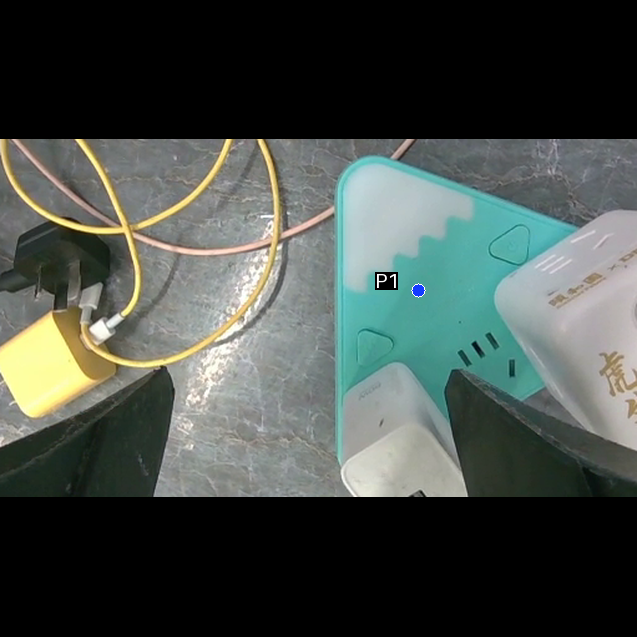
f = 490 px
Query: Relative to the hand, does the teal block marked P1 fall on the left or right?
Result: right
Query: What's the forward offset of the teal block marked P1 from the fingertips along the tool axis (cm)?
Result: 4.8
